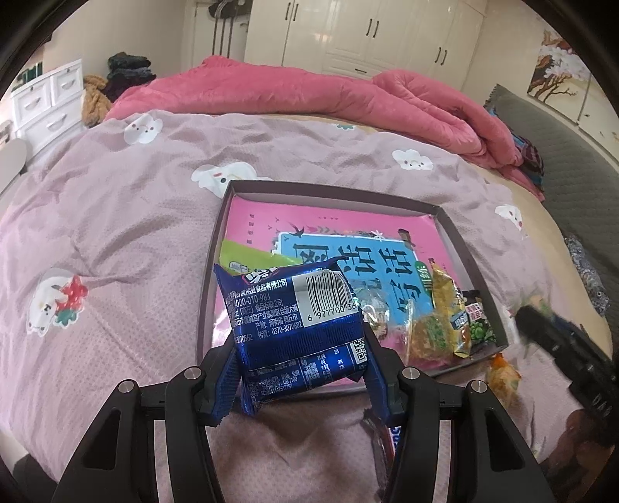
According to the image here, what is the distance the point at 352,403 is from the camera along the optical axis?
0.520 feet

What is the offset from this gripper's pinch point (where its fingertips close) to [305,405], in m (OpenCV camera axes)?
(0.001, 0.068, 0.024)

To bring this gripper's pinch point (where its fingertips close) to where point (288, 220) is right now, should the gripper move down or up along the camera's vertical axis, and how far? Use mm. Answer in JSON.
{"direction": "up", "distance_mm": 86}

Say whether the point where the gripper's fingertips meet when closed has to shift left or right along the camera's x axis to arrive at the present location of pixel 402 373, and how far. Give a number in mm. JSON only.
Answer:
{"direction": "right", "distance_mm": 36}

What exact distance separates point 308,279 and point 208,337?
0.113 m

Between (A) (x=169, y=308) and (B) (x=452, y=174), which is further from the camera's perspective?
(B) (x=452, y=174)

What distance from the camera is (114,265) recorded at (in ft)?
0.629

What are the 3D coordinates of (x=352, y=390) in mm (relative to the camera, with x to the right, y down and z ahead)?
(35, 91, 154)

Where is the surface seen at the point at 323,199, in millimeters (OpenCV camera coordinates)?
(23, -82, 292)

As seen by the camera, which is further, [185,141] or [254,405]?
[185,141]

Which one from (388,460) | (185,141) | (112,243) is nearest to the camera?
(388,460)

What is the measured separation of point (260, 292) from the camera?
0.093m

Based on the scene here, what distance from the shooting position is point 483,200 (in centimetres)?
40.7

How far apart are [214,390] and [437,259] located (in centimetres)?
29.5

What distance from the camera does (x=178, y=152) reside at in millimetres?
320

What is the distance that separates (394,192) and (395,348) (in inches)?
9.60

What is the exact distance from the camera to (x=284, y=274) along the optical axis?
9.7 cm

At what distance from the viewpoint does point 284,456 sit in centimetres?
12.8

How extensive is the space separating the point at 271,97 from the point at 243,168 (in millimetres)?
355

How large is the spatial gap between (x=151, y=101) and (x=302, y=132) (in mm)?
414

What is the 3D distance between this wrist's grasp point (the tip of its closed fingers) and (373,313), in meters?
0.071

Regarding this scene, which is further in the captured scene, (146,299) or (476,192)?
(476,192)

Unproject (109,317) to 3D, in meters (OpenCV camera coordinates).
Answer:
(-0.172, 0.046, 0.155)

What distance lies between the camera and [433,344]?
17.3 cm

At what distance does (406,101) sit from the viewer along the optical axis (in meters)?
0.602

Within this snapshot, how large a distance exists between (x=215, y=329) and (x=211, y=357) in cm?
10.0

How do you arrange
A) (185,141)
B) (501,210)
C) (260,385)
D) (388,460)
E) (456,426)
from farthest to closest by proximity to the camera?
1. (501,210)
2. (185,141)
3. (388,460)
4. (260,385)
5. (456,426)
